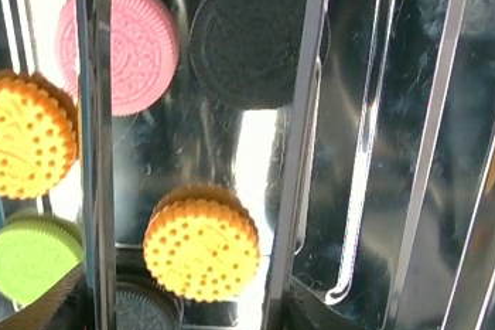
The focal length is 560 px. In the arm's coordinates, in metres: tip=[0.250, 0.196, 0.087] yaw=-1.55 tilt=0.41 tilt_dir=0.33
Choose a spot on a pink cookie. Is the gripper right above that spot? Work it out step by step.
Pink cookie: at (144, 41)
Where the gripper would land: (211, 164)
Gap right in the picture: about -0.022 m
Gap up in the picture: about 0.048 m
Picture right, in the arm's axes = (cos(yaw), sin(yaw)) = (cos(-1.55), sin(-1.55)) = (0.021, -1.000)
Picture up, in the arm's axes = (-sin(yaw), cos(yaw)) = (1.000, 0.021)
Move = gap right * picture right + gap up * picture up = -0.022 * (0.021, -1.000) + 0.048 * (1.000, 0.021) = (0.048, 0.023) m
Target = tip + move = (0.250, 0.196) + (0.048, 0.023) = (0.298, 0.219) m
Distance to move = sqrt(0.048^2 + 0.023^2) = 0.053 m
Lined up (within 0.02 m)? 0.053 >= 0.02, so no
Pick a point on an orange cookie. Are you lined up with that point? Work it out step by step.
Orange cookie: at (12, 126)
Where the gripper would land: (211, 164)
Gap right in the picture: about -0.073 m
Gap up in the picture: about 0.019 m
Picture right, in the arm's axes = (cos(yaw), sin(yaw)) = (cos(-1.55), sin(-1.55)) = (0.021, -1.000)
Picture up, in the arm's axes = (-sin(yaw), cos(yaw)) = (1.000, 0.021)
Move = gap right * picture right + gap up * picture up = -0.073 * (0.021, -1.000) + 0.019 * (1.000, 0.021) = (0.017, 0.073) m
Target = tip + move = (0.250, 0.196) + (0.017, 0.073) = (0.267, 0.269) m
Distance to move = sqrt(0.017^2 + 0.073^2) = 0.075 m
Lined up (within 0.02 m)? 0.075 >= 0.02, so no
